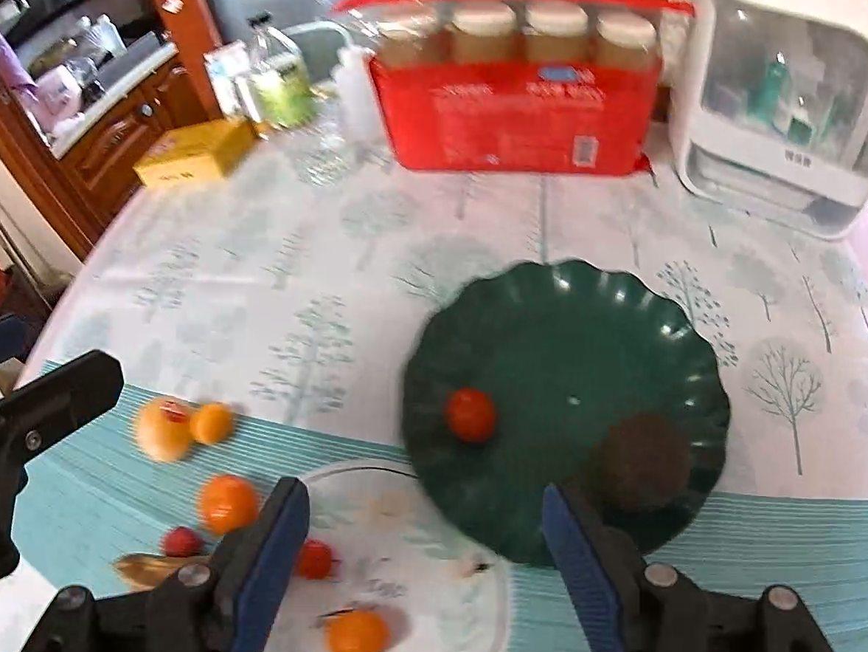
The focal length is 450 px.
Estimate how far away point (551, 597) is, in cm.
25.8
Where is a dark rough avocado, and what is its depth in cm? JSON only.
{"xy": [642, 464], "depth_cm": 23.7}
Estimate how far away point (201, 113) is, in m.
1.494
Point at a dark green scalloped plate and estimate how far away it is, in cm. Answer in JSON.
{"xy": [572, 339], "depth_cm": 34.1}
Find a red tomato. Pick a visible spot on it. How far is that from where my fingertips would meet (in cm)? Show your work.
Where the fingertips would meet: at (429, 490), depth ~ 12.9 cm
Red tomato: at (470, 414), depth ~ 29.9 cm
Ahead = object depth - fingertip depth = 29.9 - 12.9 = 17.0 cm
Right of the fingertips ~ 2.9 cm
Down from the fingertips ~ -0.4 cm
Distance = sqrt(ahead**2 + right**2 + down**2) = sqrt(17.0**2 + 2.9**2 + (-0.4)**2) = 17.3 cm
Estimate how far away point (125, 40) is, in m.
1.072
